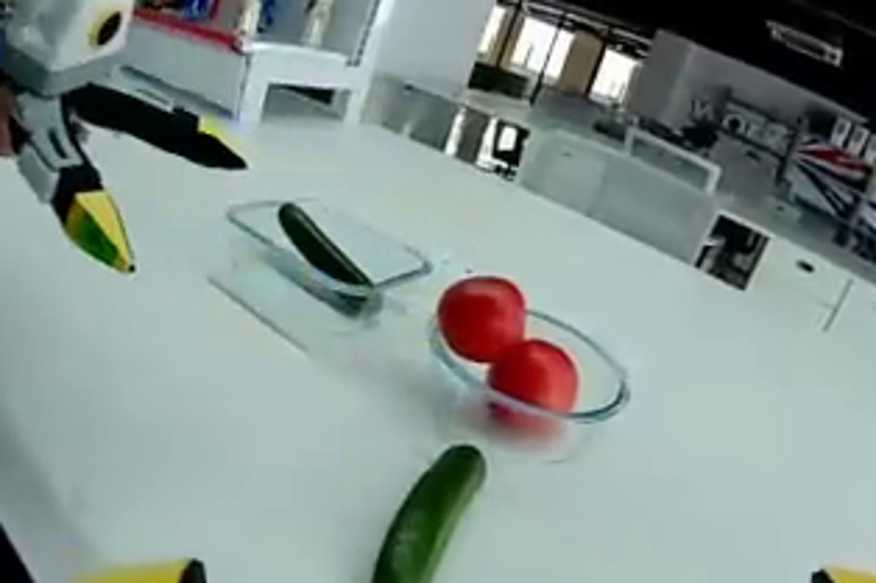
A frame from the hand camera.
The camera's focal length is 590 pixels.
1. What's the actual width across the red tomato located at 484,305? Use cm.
Approx. 6.5 centimeters.
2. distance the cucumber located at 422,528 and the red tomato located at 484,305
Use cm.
Approx. 17.9 centimeters.
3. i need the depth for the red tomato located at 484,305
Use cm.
Approx. 43.2 centimeters.
